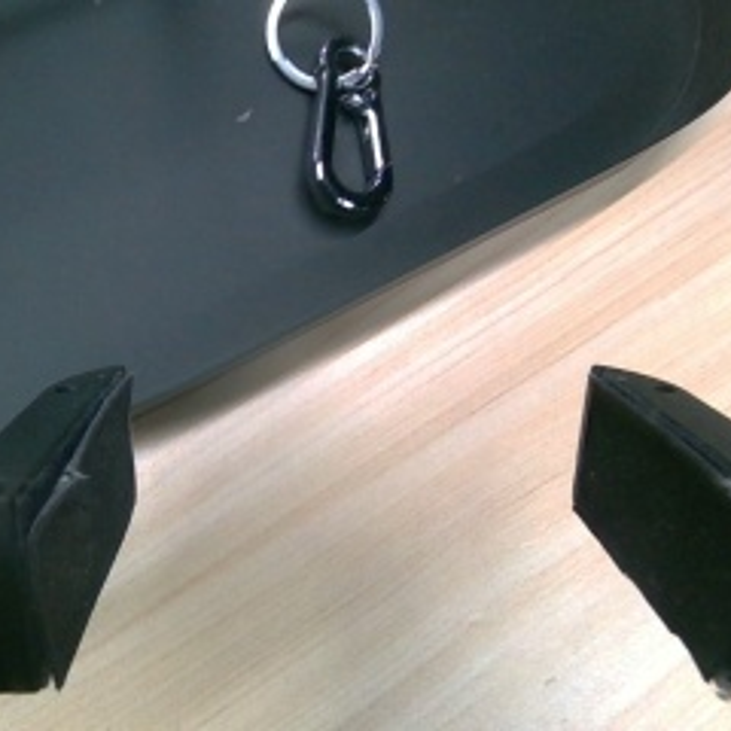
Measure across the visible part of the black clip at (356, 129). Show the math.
Real size ≈ 1.9 cm
Endpoints: (312, 129), (382, 129)
Size in pixels = 382 - 312 = 70 px
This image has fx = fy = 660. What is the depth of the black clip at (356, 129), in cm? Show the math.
Depth = focal length * real size / size in pixels = 660 * 1.9 / 70 = 17.9 cm
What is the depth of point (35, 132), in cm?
16.3
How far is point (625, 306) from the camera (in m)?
0.182
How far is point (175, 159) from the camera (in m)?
0.168
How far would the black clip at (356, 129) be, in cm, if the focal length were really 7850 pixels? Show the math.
Depth = focal length * real size / size in pixels = 7850 * 1.9 / 70 = 213.1 cm
